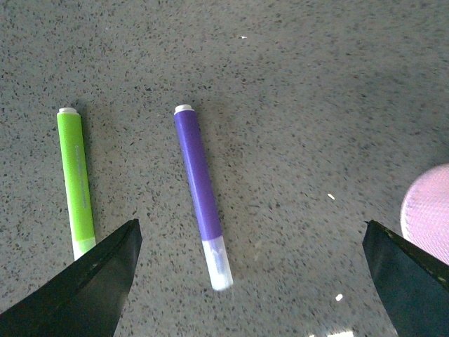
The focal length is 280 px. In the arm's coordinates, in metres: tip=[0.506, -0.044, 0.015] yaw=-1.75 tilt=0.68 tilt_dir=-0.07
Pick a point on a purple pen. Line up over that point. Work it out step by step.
Purple pen: pixel (186, 121)
Where the gripper would land: (246, 224)
Gap right in the image ≈ -0.042 m
Gap up in the image ≈ 0.071 m
Image right, in the arm's axes = (cos(yaw), sin(yaw)) = (cos(-1.75), sin(-1.75)) = (-0.178, -0.984)
Image up, in the arm's axes = (-sin(yaw), cos(yaw)) = (0.984, -0.178)
Move = gap right × image right + gap up × image up = -0.042 × (-0.178, -0.984) + 0.071 × (0.984, -0.178) = (0.077, 0.029) m
New position = tip + move = (0.506, -0.044) + (0.077, 0.029) = (0.583, -0.015) m
Distance to move = √(0.077² + 0.029²) = 0.082 m
Lined up before the move (within 0.02 m)? 0.082 ≥ 0.02, so no
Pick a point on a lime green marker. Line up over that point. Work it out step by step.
Lime green marker: pixel (69, 119)
Where the gripper would land: (246, 224)
Gap right in the image ≈ -0.127 m
Gap up in the image ≈ 0.072 m
Image right, in the arm's axes = (cos(yaw), sin(yaw)) = (cos(-1.75), sin(-1.75)) = (-0.178, -0.984)
Image up, in the arm's axes = (-sin(yaw), cos(yaw)) = (0.984, -0.178)
Move = gap right × image right + gap up × image up = -0.127 × (-0.178, -0.984) + 0.072 × (0.984, -0.178) = (0.093, 0.112) m
New position = tip + move = (0.506, -0.044) + (0.093, 0.112) = (0.599, 0.068) m
Distance to move = √(0.093² + 0.112²) = 0.146 m
Lined up before the move (within 0.02 m)? 0.146 ≥ 0.02, so no
